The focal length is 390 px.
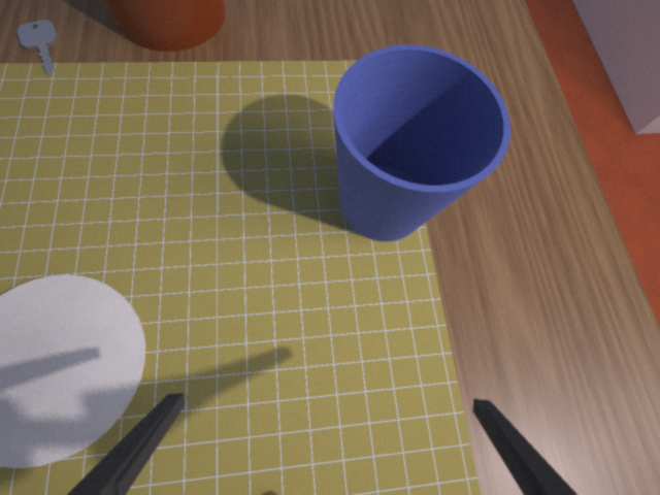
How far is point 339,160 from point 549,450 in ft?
0.617

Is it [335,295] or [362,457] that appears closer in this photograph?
[362,457]

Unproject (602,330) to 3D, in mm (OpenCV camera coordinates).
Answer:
(164, 50, 232)

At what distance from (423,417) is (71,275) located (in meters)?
0.206

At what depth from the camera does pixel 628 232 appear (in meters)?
1.023

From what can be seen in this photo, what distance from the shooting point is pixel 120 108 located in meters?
0.257

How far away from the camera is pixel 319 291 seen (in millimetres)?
224

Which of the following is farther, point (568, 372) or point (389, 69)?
point (568, 372)

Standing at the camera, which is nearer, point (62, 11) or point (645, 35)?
point (62, 11)

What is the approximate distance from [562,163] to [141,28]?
30.6 cm

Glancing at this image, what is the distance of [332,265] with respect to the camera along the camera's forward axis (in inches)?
9.08

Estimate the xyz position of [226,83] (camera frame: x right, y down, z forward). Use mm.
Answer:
(-73, -116, 272)

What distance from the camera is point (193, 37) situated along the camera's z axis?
0.275 m

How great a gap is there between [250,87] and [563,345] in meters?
0.263

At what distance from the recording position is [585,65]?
1231 millimetres

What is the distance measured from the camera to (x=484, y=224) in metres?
0.250

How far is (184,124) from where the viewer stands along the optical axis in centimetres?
25.7

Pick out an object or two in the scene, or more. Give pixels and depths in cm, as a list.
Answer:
- cup (413, 137): 22.8 cm
- coaster (64, 366): 19.5 cm
- key (39, 40): 26.7 cm
